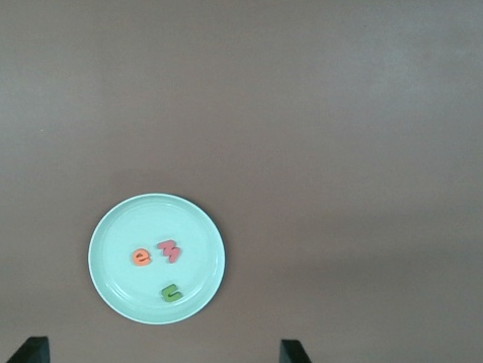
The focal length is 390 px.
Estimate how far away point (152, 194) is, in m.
0.558
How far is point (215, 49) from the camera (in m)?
0.546
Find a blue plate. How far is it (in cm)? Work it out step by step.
Pixel: (154, 285)
Edges: (88, 259), (224, 259)
Apparent size = 224 - 88 = 136 px
Real size ~ 19.8 cm
Depth = focal length * real size / apparent size = 390 * 19.8 / 136 = 56.8 cm
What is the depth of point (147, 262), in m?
0.591
